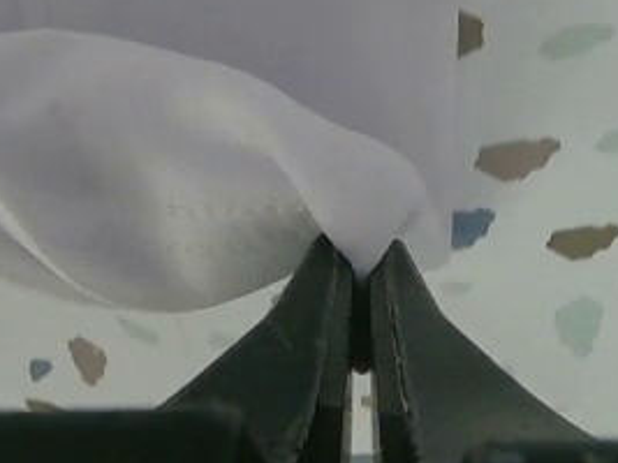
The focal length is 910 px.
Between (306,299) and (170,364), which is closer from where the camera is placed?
(306,299)

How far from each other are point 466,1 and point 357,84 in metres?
0.033

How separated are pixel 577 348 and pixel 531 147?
69mm

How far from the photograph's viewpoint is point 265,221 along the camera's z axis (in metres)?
0.146

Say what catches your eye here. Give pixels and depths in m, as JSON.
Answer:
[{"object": "cloth", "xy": [100, 160], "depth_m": 0.149}]

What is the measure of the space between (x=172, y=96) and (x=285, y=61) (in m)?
0.072

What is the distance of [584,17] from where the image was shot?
19.6 cm

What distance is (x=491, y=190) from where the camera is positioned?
229mm

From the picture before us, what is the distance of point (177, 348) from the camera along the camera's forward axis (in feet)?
0.941

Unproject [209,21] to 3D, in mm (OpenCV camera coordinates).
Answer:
(-23, -50, 214)

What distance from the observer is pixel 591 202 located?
0.226 meters

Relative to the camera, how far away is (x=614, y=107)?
0.684 feet

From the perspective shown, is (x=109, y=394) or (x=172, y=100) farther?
(x=109, y=394)

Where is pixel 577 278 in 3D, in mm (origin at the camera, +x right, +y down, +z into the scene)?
(72, 13, 241)

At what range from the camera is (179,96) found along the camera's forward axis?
147mm

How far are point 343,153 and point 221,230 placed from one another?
0.081 ft

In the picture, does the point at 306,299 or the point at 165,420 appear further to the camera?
the point at 306,299

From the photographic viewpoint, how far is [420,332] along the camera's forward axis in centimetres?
10.2
